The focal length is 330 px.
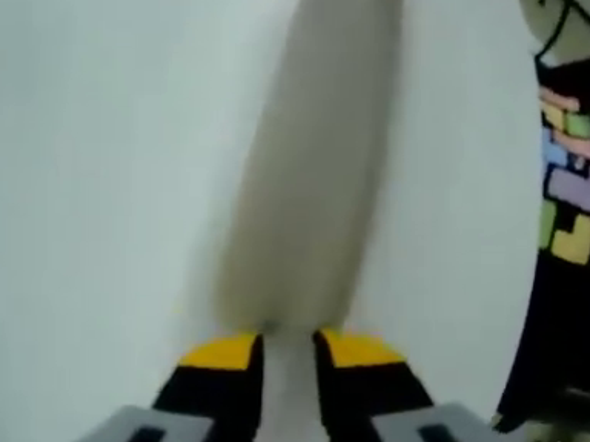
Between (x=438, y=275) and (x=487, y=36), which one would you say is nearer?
(x=438, y=275)

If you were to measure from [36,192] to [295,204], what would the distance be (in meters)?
0.14

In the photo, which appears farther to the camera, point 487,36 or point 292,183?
point 487,36

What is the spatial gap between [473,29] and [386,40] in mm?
104

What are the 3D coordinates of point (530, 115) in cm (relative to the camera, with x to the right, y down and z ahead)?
(18.2, -7.6, 18.8)

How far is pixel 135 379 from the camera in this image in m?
0.14

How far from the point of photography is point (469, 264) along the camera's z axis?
0.17 metres

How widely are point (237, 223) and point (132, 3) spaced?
0.16 metres

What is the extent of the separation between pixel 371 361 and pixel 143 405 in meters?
0.12

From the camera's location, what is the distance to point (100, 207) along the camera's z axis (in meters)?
0.14

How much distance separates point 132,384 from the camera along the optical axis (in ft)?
0.45

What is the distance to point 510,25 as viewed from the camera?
0.20 meters

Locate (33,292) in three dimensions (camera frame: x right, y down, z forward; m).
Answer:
(-0.143, 0.043, 0.130)

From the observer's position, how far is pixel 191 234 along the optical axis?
148 mm

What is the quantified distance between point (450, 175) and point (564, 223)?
0.470 feet

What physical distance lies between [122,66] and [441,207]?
199mm

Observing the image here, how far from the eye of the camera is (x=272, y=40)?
0.531 ft

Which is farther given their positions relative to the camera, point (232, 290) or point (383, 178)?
point (383, 178)

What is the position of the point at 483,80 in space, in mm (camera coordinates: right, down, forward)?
(134, -96, 182)

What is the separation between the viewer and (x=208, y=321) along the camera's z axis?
0.14m

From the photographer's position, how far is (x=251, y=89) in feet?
0.52
